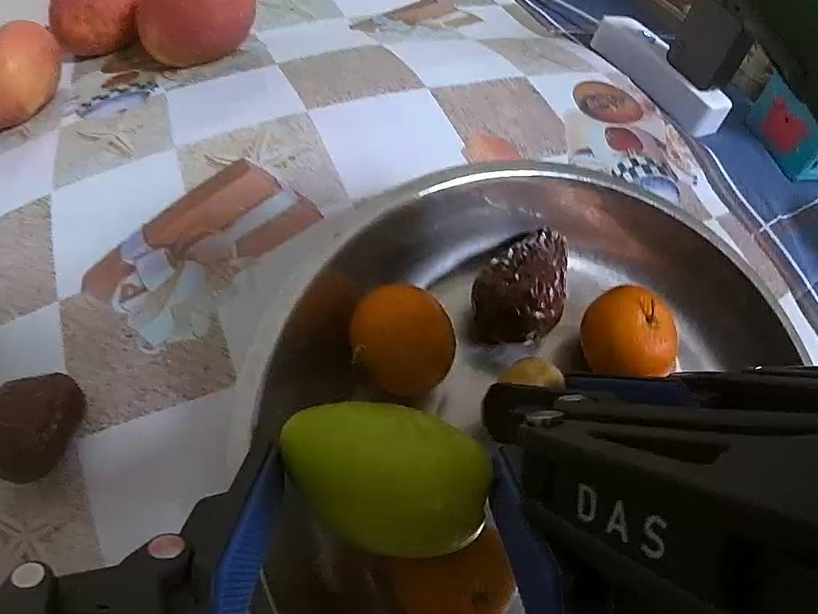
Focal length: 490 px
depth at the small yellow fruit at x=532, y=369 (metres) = 0.157
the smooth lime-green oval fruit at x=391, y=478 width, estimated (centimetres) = 4.6
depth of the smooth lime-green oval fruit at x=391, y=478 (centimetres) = 9.9
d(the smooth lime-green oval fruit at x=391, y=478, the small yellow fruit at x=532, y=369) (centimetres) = 7.7
